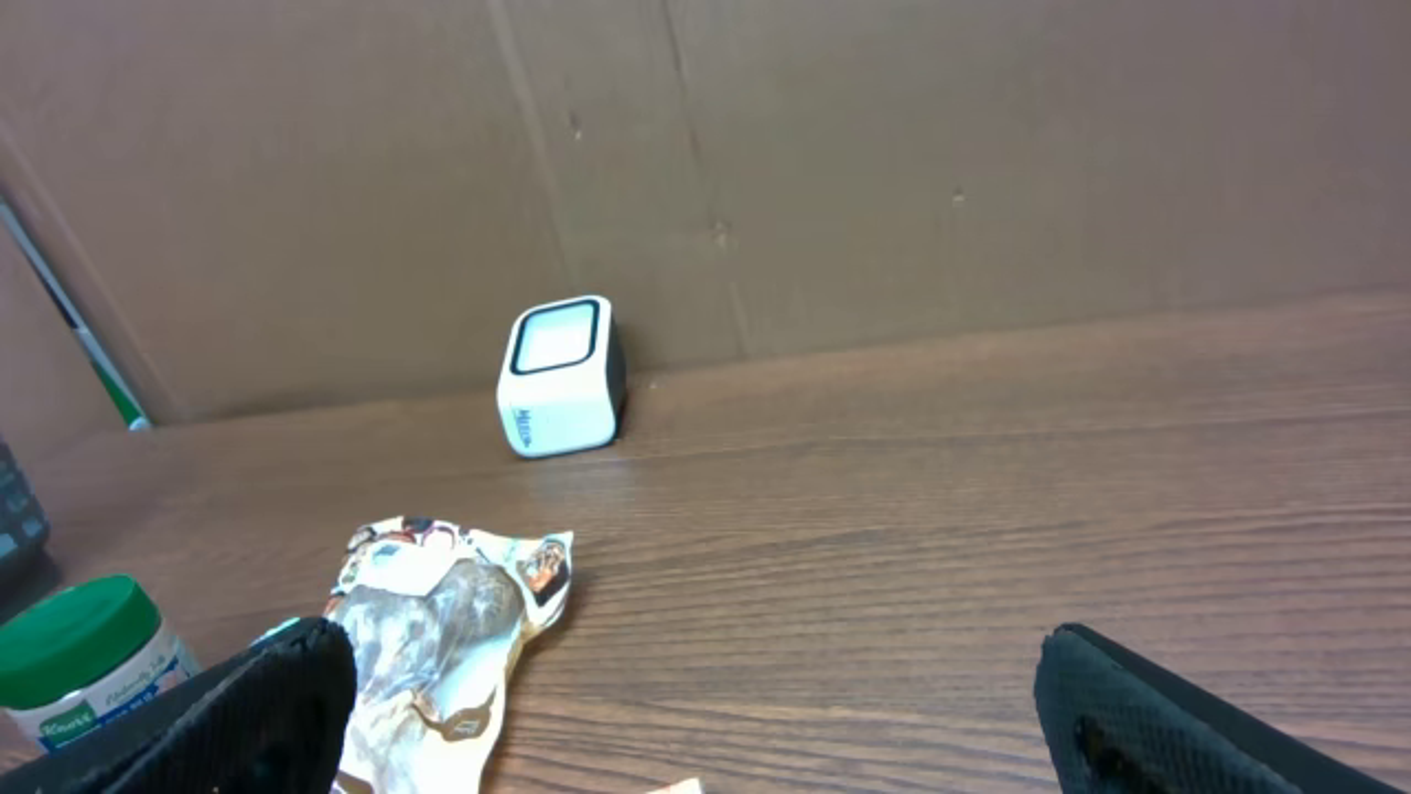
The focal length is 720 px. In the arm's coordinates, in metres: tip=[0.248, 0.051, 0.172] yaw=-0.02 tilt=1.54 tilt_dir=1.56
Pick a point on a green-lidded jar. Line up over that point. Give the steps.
Green-lidded jar: at (95, 658)
Spot straight below the gripper: below the picture
Gap right in the picture ≈ -0.315 m
Gap up in the picture ≈ 0.168 m
Picture right, in the arm's axes = (cos(yaw), sin(yaw)) = (cos(-0.02), sin(-0.02)) = (1.000, -0.020)
Picture up, in the arm's axes = (-sin(yaw), cos(yaw)) = (0.020, 1.000)
Move = gap right × picture right + gap up × picture up = -0.315 × (1.000, -0.020) + 0.168 × (0.020, 1.000) = (-0.312, 0.174) m
Goal = tip + move = (0.248, 0.051) + (-0.312, 0.174) = (-0.064, 0.225) m
Distance to move = √((-0.312)² + 0.174²) = 0.357 m
Lined up before the move (within 0.02 m)? 0.357 ≥ 0.02, so no
